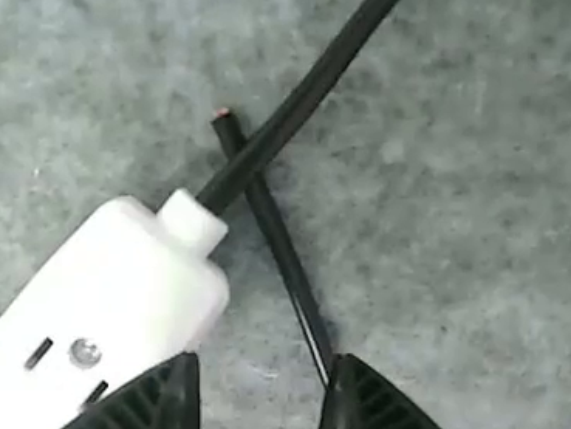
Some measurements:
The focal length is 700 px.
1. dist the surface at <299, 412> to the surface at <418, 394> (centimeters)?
2.5 cm.
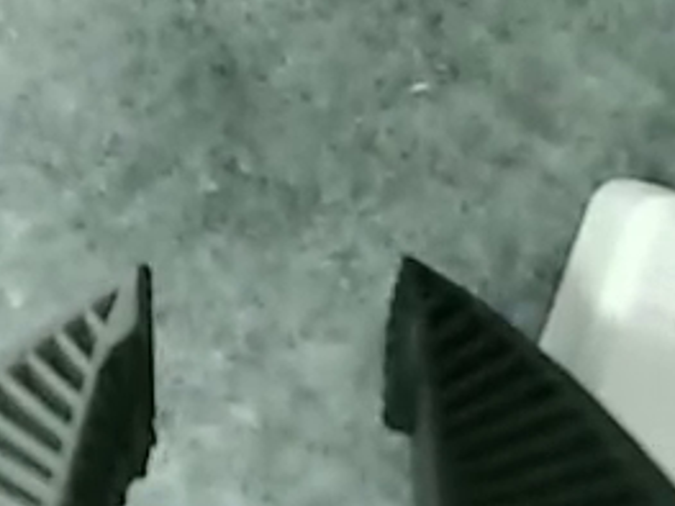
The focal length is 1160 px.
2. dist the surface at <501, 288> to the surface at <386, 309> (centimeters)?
1.3 cm.
